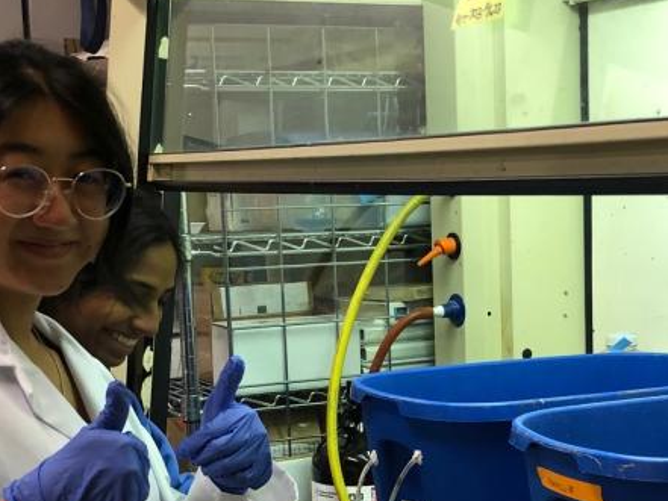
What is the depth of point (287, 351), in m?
2.287
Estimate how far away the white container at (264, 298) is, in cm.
225.4
